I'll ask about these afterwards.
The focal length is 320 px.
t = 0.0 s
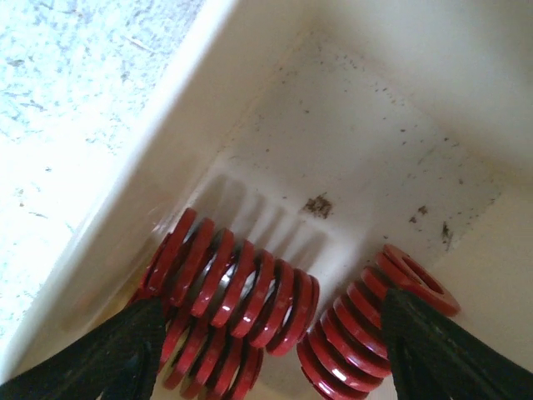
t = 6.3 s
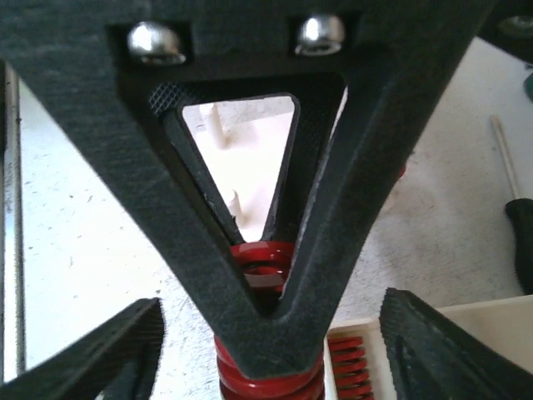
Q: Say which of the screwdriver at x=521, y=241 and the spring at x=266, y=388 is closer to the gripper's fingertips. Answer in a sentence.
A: My pick is the spring.
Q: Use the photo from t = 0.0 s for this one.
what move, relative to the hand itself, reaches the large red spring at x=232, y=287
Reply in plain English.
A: To get to the large red spring at x=232, y=287: 1.1 centimetres to the left, 0.1 centimetres up and 0.9 centimetres forward.
